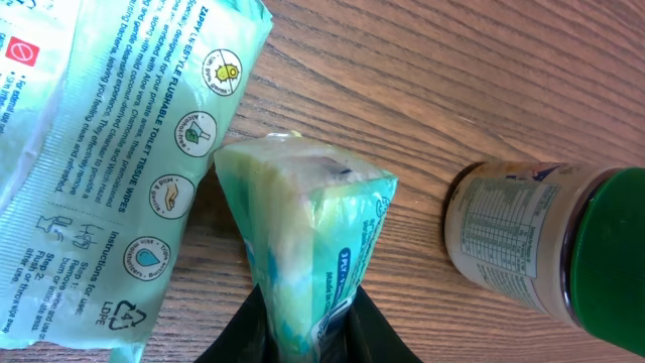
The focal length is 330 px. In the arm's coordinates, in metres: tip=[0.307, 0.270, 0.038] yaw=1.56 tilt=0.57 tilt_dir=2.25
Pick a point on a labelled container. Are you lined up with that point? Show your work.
Labelled container: at (545, 225)
Spot straight below the gripper: (273, 257)
Offset right in the picture ~ 0.089 m
Offset up in the picture ~ 0.016 m
Picture right, in the arm's axes = (cos(yaw), sin(yaw)) = (cos(1.56), sin(1.56)) = (0.011, 1.000)
Picture up, in the arm's axes = (-sin(yaw), cos(yaw)) = (-1.000, 0.011)
Move = offset right * picture right + offset up * picture up = 0.089 * (0.011, 1.000) + 0.016 * (-1.000, 0.011) = (-0.015, 0.089) m
Goal = tip + move = (0.307, 0.270) + (-0.015, 0.089) = (0.292, 0.359) m
Length of the move = sqrt((-0.015)**2 + 0.089**2) = 0.090 m
Lined up (within 0.02 m)? 0.090 >= 0.02, so no
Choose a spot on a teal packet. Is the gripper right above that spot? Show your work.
Teal packet: at (309, 196)
Spot straight below the gripper: (273, 257)
Offset right in the picture ~ -0.014 m, after correcting for the viewing angle (in raw pixels, the point is right of the landing spot)
Offset up in the picture ~ 0.034 m
Picture right, in the arm's axes = (cos(yaw), sin(yaw)) = (cos(1.56), sin(1.56)) = (0.011, 1.000)
Picture up, in the arm's axes = (-sin(yaw), cos(yaw)) = (-1.000, 0.011)
Move = offset right * picture right + offset up * picture up = -0.014 * (0.011, 1.000) + 0.034 * (-1.000, 0.011) = (-0.034, -0.014) m
Goal = tip + move = (0.307, 0.270) + (-0.034, -0.014) = (0.273, 0.256) m
Length of the move = sqrt((-0.034)**2 + (-0.014)**2) = 0.037 m
Lined up (within 0.02 m)? 0.037 >= 0.02, so no
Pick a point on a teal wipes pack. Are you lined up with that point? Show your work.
Teal wipes pack: at (126, 71)
Spot straight below the gripper: (273, 257)
Offset right in the picture ~ -0.048 m
Offset up in the picture ~ 0.063 m
Picture right, in the arm's axes = (cos(yaw), sin(yaw)) = (cos(1.56), sin(1.56)) = (0.011, 1.000)
Picture up, in the arm's axes = (-sin(yaw), cos(yaw)) = (-1.000, 0.011)
Move = offset right * picture right + offset up * picture up = -0.048 * (0.011, 1.000) + 0.063 * (-1.000, 0.011) = (-0.064, -0.047) m
Goal = tip + move = (0.307, 0.270) + (-0.064, -0.047) = (0.243, 0.223) m
Length of the move = sqrt((-0.064)**2 + (-0.047)**2) = 0.079 m
Lined up (within 0.02 m)? 0.079 >= 0.02, so no
